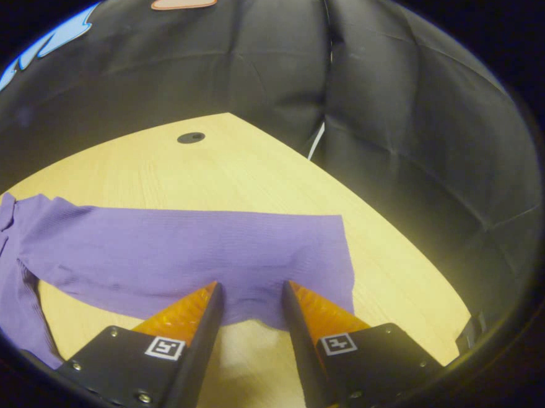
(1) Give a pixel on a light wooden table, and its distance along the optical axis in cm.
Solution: <222, 167>, 25.3 cm
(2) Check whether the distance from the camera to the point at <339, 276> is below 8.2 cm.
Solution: no
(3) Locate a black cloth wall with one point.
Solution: <408, 136>
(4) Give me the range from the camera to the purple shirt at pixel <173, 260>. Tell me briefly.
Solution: That's 13.8 cm.
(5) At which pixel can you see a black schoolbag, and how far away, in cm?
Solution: This image doesn't seem to have a black schoolbag in it.
